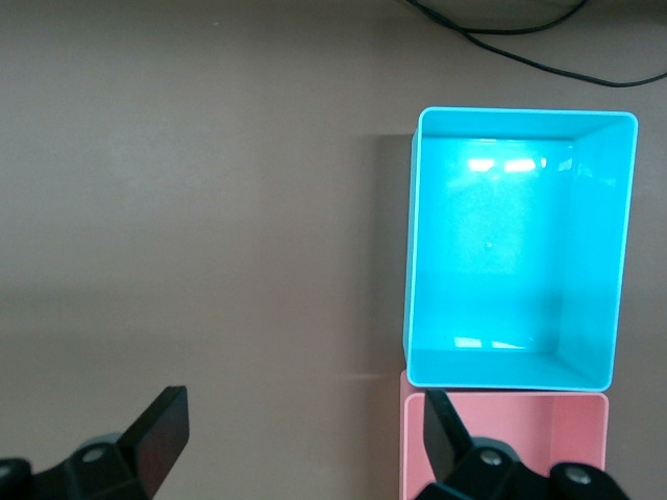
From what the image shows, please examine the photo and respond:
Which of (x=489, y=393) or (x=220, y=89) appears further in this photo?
(x=220, y=89)

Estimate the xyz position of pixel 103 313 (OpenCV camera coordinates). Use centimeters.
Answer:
(-33.3, 8.8, 57.5)

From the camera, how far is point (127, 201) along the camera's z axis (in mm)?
559

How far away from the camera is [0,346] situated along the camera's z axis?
1.905 feet

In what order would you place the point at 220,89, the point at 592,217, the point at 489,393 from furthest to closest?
the point at 220,89, the point at 592,217, the point at 489,393

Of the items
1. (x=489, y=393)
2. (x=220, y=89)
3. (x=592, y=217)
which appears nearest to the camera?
(x=489, y=393)

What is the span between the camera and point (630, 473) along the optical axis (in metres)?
0.586

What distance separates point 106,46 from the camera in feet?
1.770

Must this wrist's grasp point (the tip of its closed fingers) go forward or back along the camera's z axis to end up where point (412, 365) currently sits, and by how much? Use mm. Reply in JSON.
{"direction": "forward", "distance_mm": 357}

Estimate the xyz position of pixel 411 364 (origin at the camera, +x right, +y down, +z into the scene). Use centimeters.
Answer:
(9.7, 14.5, 52.0)

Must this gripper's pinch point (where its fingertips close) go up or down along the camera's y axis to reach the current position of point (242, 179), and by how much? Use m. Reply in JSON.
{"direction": "up", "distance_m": 0.159}

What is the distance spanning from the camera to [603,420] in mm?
483

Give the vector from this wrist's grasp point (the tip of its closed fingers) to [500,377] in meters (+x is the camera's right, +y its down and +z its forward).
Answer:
(0.213, 0.095, 0.328)

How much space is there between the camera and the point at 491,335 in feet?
1.876

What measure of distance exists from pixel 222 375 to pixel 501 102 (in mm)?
544

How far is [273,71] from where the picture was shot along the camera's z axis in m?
0.540

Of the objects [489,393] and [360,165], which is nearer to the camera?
[489,393]

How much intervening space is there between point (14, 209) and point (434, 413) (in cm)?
65.9

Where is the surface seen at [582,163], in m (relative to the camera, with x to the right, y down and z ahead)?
(0.325, -0.117, 0.529)

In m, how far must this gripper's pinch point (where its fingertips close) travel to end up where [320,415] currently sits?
0.457

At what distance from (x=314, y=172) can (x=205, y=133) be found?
0.157 metres

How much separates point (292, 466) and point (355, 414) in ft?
0.407

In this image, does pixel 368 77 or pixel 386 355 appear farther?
pixel 386 355

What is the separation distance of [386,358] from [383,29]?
451 millimetres

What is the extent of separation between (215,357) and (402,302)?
280mm

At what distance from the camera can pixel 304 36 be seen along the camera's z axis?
0.535m

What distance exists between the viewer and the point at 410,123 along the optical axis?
1.785 ft
